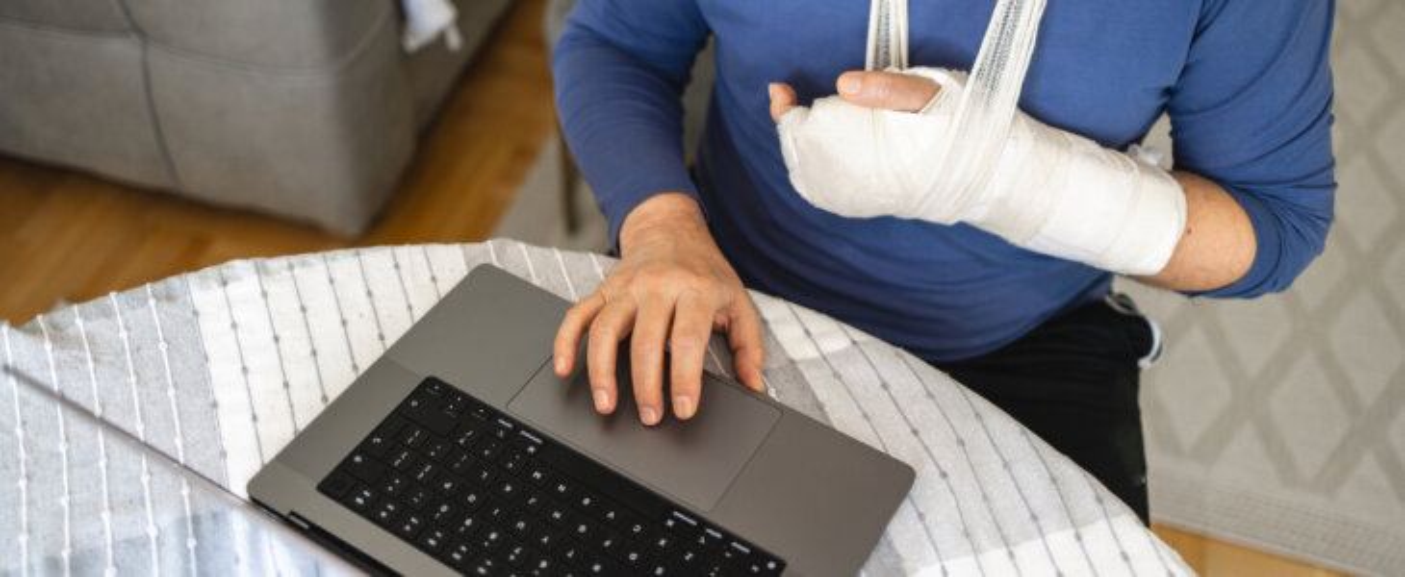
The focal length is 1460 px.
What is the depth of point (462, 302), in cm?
89.2
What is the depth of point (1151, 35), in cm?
91.8
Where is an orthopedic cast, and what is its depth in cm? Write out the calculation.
Location: (984, 175)
Endpoints: (780, 129), (1184, 222)
Span in the image = √((1184 - 780)² + (222 - 129)²) = 415 px
Real span ≈ 25.4 cm
Distance from the camera = focal length · real span / span in the image = 1460 · 25.4 / 415 = 89.4 cm
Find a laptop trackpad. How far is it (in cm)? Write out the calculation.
Location: (659, 447)
Endpoints: (509, 404), (755, 451)
Span in the image = √((755 - 509)² + (451 - 404)²) = 250 px
Real span ≈ 14.3 cm
Distance from the camera = focal length · real span / span in the image = 1460 · 14.3 / 250 = 83.5 cm
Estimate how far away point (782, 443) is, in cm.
84.1
